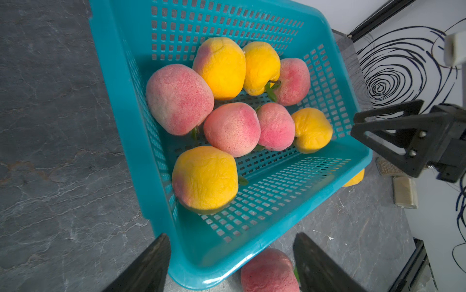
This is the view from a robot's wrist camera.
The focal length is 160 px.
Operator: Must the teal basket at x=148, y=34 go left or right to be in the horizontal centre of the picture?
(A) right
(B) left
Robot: (A) right
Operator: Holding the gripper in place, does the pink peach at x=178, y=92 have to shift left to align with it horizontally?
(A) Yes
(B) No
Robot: (B) No
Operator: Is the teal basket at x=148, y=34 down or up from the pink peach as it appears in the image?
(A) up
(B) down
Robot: (A) up
